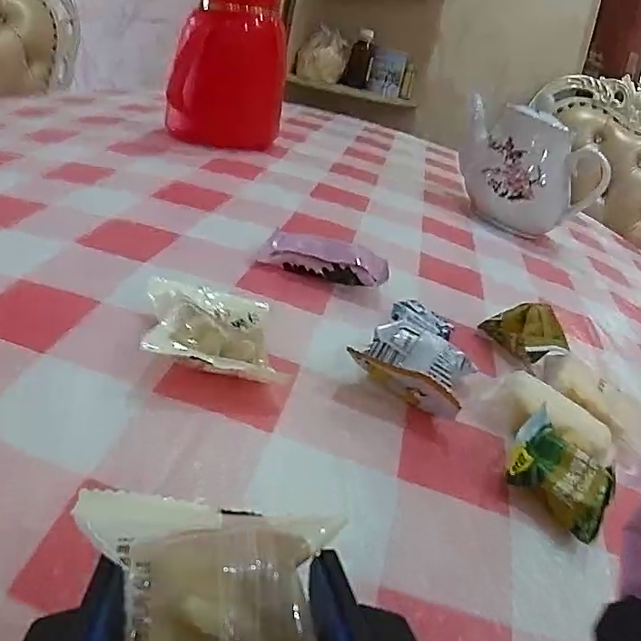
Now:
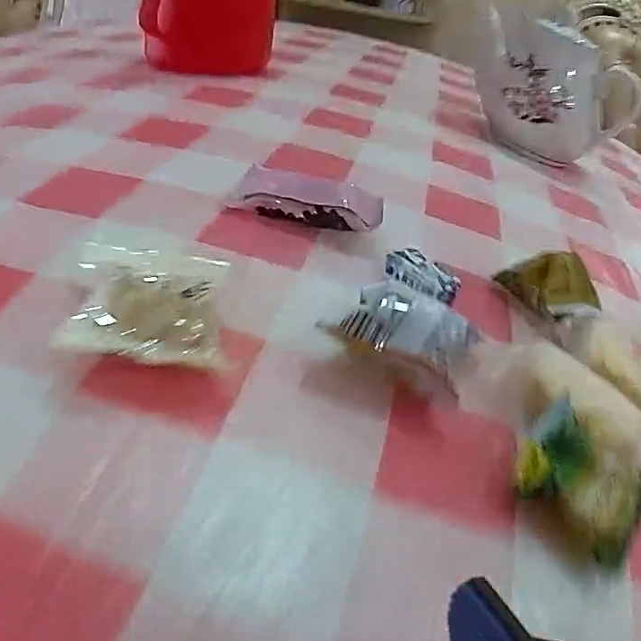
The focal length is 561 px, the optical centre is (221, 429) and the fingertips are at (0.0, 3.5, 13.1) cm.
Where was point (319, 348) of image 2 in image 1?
[344, 372]
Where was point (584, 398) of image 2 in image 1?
[558, 413]
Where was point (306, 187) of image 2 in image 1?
[326, 246]
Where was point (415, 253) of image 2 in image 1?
[416, 303]
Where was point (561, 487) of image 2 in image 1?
[544, 477]
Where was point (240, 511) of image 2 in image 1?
[294, 489]
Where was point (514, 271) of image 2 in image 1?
[496, 319]
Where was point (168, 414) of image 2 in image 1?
[229, 415]
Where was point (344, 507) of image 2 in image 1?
[376, 489]
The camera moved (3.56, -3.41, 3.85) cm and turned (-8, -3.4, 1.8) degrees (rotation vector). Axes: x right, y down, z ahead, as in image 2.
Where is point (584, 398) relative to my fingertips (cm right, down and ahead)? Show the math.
In image 1: (558, 413)
Lens distortion: noticeable, but triangulation still works here
With the camera's turn undone = (558, 413) rotated by (8, 3.4, -1.8) degrees = (609, 320)
Shift in y = 320 - 398 = -78 px
Pixels from centre = 320 - 429 = -109 px
Depth = (focal length · move down - pixels from centre · move ahead) / shift = (561 · (-3.41) - (-109) · 3.85) / (-78) = (-1913.01 - (-419.65)) / (-78) = -1493.36 / (-78) = 19.1 cm
Right of the camera ≈ 14.6 cm
Down from the camera ≈ -1.3 cm
From the fingertips = (right, down, depth) - fingertips = (14.6, -1.3, 19.1) - (0.0, 3.5, 13.1) = (14.6, -4.8, 6.0) cm
Is that point where the fingertips would close? no
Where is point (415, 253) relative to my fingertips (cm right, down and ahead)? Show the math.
In image 1: (416, 303)
Lens distortion: too large to triangulate
Depth ≈ 25.9 cm
Right of the camera ≈ 9.7 cm
Down from the camera ≈ -8.8 cm
From the fingertips = (right, down, depth) - fingertips = (9.7, -8.8, 25.9) - (0.0, 3.5, 13.1) = (9.7, -12.3, 12.8) cm
Is that point where the fingertips would close? no
